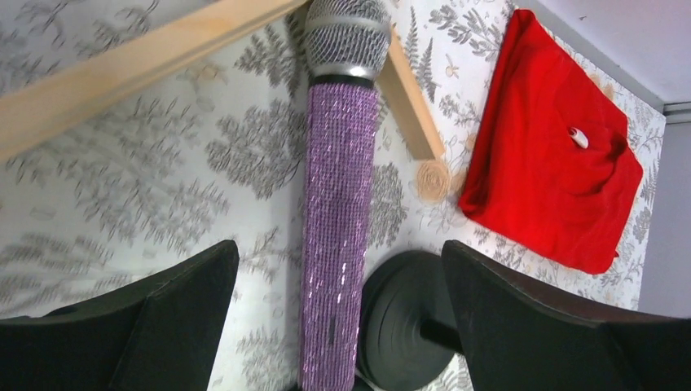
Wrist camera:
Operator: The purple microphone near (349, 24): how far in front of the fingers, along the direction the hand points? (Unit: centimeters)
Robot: 10.5
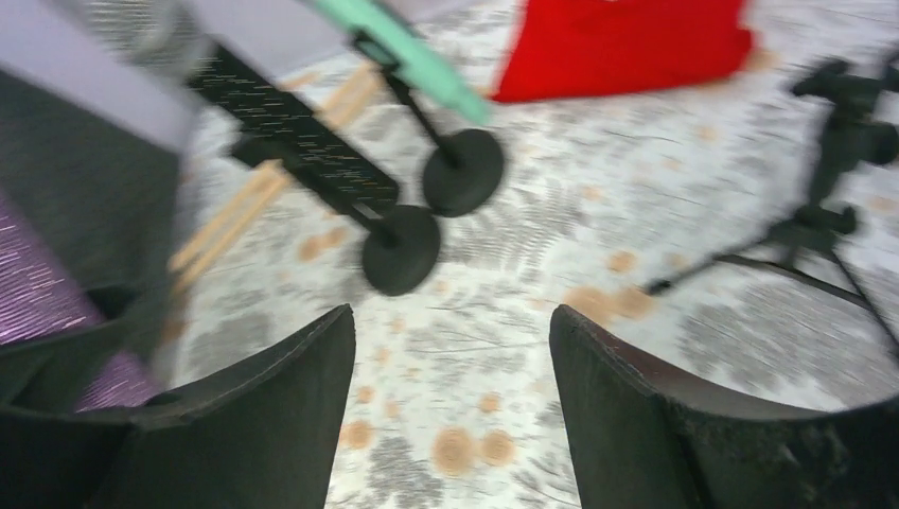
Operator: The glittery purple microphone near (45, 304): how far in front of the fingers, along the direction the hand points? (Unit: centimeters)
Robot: 4.8
